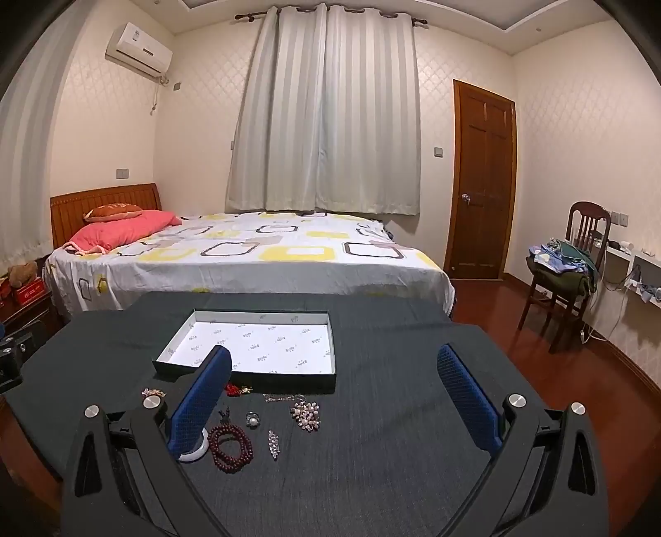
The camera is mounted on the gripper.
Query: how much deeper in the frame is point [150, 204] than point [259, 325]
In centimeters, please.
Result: Point [150, 204] sits 131 cm further back.
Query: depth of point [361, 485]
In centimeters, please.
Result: Close to 22 cm.
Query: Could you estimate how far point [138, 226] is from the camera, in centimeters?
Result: Approximately 123 cm.
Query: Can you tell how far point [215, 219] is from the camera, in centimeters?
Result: Roughly 182 cm.
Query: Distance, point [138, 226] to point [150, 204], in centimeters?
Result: They're about 88 cm apart.
